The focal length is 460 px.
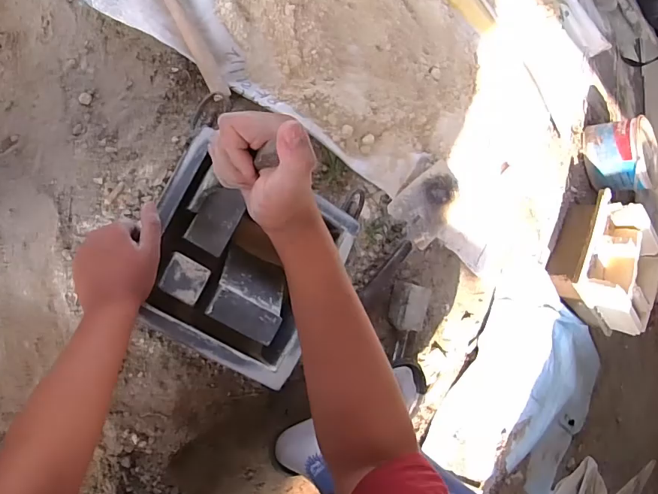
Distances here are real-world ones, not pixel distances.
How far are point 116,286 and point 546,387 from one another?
1.021m

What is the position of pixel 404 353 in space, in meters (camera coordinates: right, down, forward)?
(0.140, 0.182, 0.806)

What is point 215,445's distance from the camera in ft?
2.138

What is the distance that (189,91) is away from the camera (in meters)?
0.628

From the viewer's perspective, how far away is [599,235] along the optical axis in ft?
3.093

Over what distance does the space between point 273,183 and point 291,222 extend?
0.056m

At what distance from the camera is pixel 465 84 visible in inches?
33.46

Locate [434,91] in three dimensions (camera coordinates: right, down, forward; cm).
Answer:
(21.2, -28.3, 82.3)

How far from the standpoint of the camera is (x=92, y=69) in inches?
22.59

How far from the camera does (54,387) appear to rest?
0.311m

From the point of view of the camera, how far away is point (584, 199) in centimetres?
110.7

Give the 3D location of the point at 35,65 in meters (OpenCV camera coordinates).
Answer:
(-0.396, -0.274, 0.529)

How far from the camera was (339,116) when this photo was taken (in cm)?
72.4

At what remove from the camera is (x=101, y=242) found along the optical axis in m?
0.441
